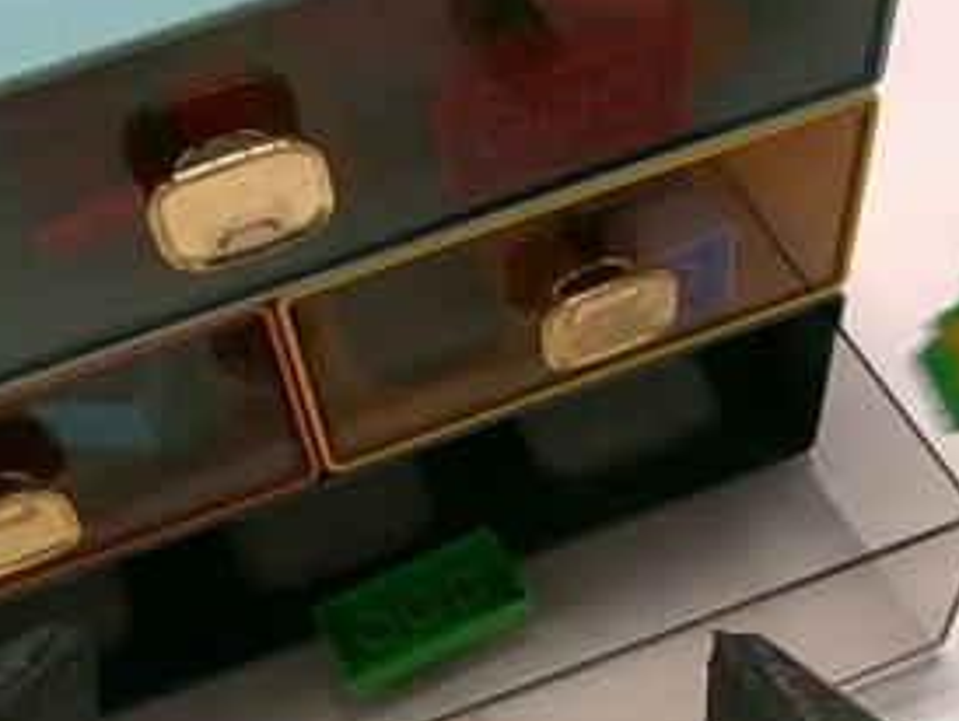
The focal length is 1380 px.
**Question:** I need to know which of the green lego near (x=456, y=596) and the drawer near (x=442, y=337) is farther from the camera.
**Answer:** The more distant is the green lego.

